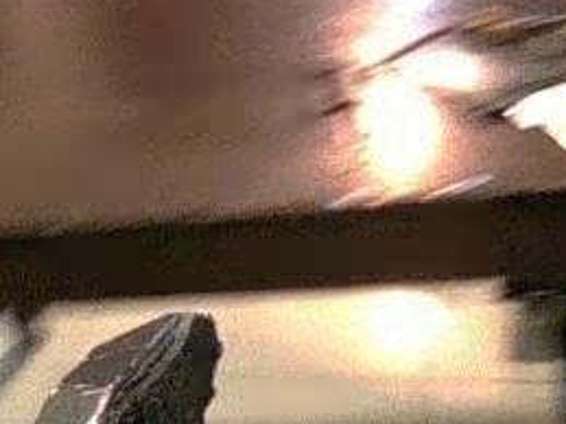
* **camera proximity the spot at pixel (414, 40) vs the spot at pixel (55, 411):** spot at pixel (55, 411)
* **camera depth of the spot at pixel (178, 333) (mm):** 104
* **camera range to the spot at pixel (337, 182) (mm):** 459
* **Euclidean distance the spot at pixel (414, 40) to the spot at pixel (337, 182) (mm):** 171
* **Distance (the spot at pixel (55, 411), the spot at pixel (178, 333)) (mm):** 21
